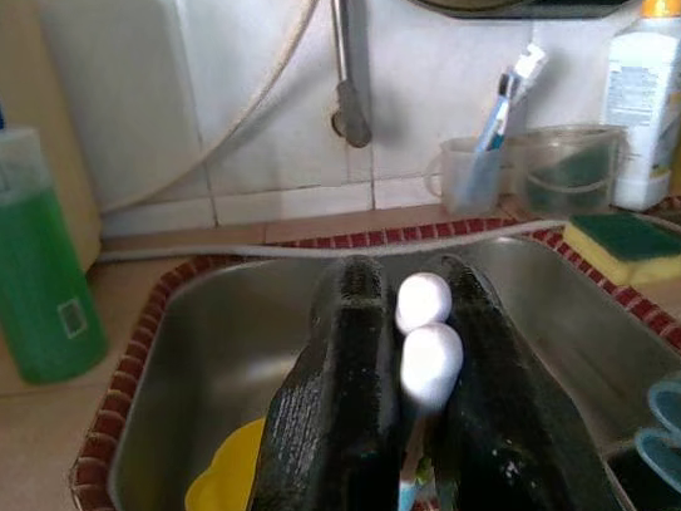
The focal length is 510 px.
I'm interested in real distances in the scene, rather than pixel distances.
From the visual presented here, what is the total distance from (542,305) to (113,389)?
1.334 ft

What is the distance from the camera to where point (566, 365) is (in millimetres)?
493

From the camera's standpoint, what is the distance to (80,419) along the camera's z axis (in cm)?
32.8

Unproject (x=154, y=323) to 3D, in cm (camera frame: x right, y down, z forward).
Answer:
(-15.6, 5.7, 43.6)

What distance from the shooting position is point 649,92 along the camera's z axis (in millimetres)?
502

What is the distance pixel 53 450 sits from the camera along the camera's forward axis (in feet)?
1.01

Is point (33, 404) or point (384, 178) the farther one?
point (384, 178)

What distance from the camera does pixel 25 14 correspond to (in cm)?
42.7

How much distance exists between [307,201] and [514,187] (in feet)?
0.77

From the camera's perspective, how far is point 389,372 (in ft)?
0.21

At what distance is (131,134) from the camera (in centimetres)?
54.1

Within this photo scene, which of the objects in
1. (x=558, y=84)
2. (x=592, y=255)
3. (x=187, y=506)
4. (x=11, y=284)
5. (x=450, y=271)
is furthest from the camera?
(x=558, y=84)

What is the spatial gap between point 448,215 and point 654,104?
240 millimetres

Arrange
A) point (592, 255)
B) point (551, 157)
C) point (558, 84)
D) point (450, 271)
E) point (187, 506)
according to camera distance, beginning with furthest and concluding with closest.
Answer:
point (558, 84) → point (551, 157) → point (592, 255) → point (187, 506) → point (450, 271)

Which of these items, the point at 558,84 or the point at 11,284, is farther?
the point at 558,84

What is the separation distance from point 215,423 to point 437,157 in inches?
14.90

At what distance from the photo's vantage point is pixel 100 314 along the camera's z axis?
442 mm

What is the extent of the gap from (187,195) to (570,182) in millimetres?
411

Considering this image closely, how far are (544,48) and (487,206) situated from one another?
19.0 cm

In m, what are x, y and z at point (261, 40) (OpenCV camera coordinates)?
(-0.081, -0.220, 0.517)

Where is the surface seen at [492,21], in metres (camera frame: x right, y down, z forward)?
(0.165, -0.254, 0.537)

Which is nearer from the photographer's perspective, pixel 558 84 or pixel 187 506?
pixel 187 506

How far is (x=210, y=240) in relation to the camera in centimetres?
56.8
